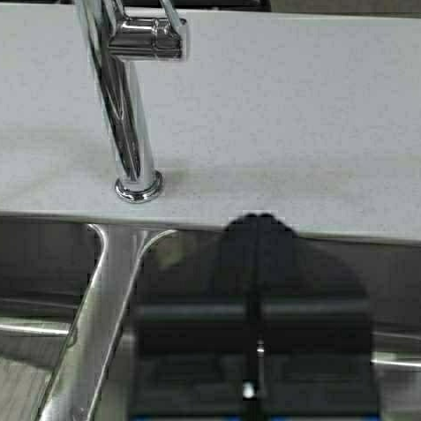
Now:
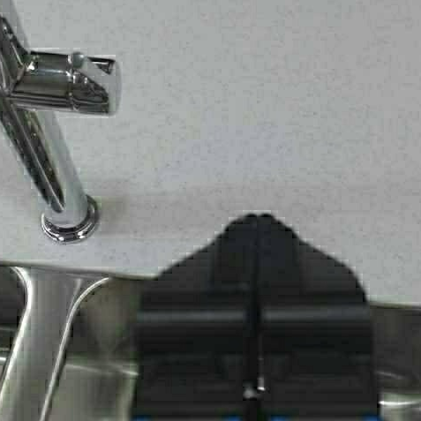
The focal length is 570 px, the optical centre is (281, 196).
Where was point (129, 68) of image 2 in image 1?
[186, 85]
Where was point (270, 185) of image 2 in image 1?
[306, 160]
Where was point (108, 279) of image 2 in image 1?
[170, 231]
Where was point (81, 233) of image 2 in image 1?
[148, 195]
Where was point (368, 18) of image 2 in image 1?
[383, 45]
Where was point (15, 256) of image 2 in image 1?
[93, 212]
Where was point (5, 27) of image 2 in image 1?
out of view
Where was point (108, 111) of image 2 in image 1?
[180, 56]
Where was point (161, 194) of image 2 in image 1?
[215, 168]
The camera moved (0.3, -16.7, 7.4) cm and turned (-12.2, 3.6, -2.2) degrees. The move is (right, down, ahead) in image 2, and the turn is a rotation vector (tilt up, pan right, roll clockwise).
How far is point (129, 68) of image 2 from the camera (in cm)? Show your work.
Match in image 1: (186, 85)
Lens distortion: small
With the camera's turn undone = (186, 85) rotated by (12.2, -3.6, 2.2) degrees = (148, -56)
Disparity in y = -56 − 68 = -124 px
Pixels from centre = -56 − 196 = -252 px
Depth = (focal length × move down − pixels from centre × move ahead) ÷ disparity = (570 × (-16.7) − (-252) × 7.4) ÷ (-124) = (-9519 − (-1864.8)) ÷ (-124) = -7654.2 ÷ (-124) = 61.7 cm
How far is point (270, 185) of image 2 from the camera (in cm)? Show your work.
Match in image 1: (306, 160)
Lens distortion: small
With the camera's turn undone = (306, 160) rotated by (12.2, -3.6, 2.2) degrees = (274, 35)
Disparity in y = 35 − 185 = -150 px
Pixels from centre = 35 − 196 = -161 px
Depth = (focal length × move down − pixels from centre × move ahead) ÷ disparity = (570 × (-16.7) − (-161) × 7.4) ÷ (-150) = (-9519 − (-1191.4)) ÷ (-150) = -8327.6 ÷ (-150) = 55.5 cm
